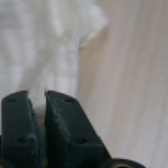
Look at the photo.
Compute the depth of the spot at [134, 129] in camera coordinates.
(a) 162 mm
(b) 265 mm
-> (a)
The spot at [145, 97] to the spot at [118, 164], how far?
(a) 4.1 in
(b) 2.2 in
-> (a)
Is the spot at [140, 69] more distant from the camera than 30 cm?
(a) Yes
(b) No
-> (b)
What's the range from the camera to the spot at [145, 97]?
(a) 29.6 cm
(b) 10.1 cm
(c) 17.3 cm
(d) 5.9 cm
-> (c)
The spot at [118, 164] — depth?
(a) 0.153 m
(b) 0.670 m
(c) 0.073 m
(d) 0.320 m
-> (c)
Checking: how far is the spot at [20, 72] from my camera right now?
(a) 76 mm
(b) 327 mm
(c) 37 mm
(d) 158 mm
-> (d)
